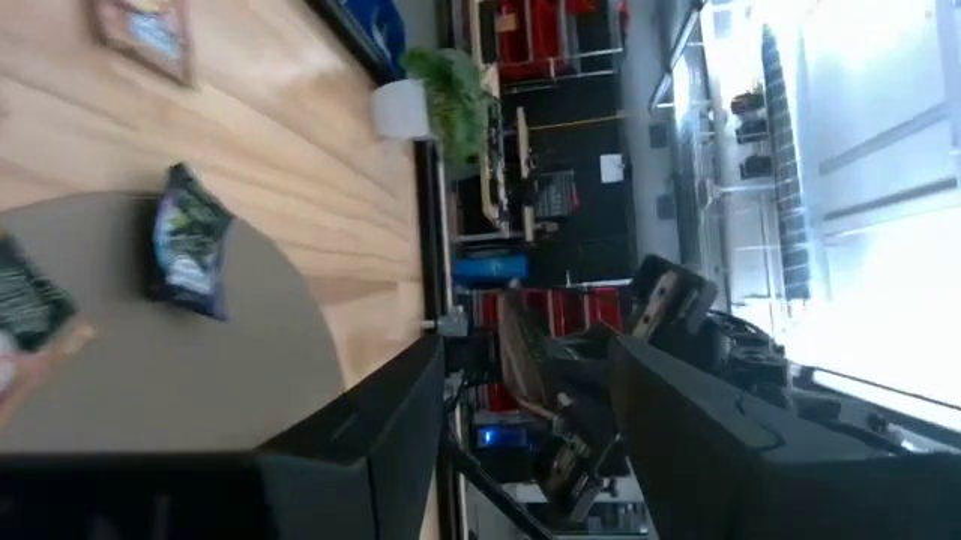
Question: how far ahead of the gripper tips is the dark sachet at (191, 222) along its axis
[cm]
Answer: The dark sachet at (191, 222) is 16.0 cm ahead.

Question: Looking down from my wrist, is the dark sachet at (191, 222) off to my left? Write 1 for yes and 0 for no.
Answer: 1

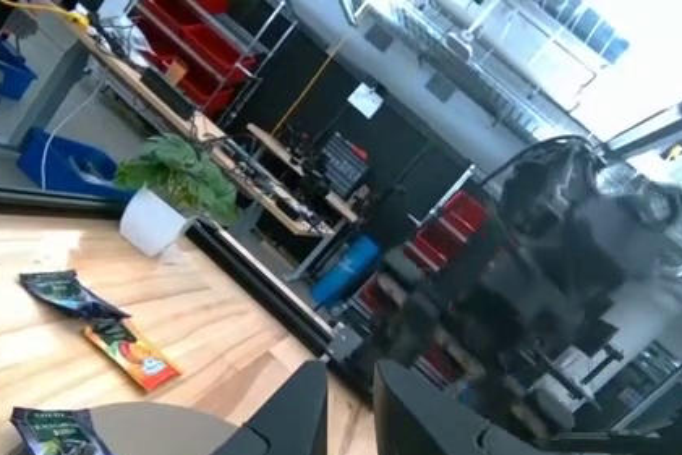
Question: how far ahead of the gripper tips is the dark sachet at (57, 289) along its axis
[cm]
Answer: The dark sachet at (57, 289) is 31.6 cm ahead.

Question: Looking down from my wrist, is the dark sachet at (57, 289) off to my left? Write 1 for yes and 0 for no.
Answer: 1

